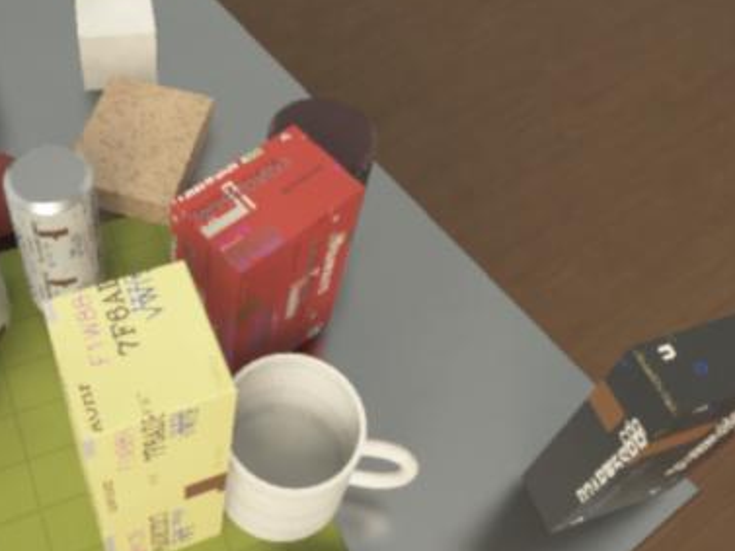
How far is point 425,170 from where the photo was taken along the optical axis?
1739mm

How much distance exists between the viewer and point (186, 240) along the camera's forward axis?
0.507 metres

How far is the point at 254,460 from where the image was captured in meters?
0.587

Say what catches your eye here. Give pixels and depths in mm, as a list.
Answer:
- box [667, 413]: 458 mm
- block [116, 34]: 690 mm

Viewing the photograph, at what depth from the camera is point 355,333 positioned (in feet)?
2.146

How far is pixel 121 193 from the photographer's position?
649 millimetres

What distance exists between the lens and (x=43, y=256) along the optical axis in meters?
0.546

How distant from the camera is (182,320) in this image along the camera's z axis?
404 mm

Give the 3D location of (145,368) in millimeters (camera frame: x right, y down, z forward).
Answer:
(-96, 40, 388)

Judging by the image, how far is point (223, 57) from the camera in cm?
77.8
